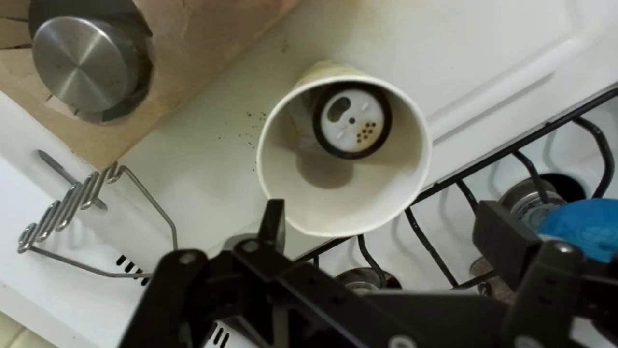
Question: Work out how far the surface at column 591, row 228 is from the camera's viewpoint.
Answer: 30.9 centimetres

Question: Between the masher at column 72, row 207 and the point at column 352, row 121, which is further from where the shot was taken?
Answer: the masher

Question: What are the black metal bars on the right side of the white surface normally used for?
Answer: Supporting cookware over gas burners

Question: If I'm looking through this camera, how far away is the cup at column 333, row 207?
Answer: 21.5 centimetres

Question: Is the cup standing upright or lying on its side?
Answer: The cup is standing upright.

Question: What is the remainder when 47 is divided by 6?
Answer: The remainder is 5.

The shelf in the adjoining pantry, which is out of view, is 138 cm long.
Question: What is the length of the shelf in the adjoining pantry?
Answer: 138 cm

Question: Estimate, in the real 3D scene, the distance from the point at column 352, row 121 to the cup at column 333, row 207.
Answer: 6.7 centimetres

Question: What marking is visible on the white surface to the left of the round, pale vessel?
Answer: Small dark specks

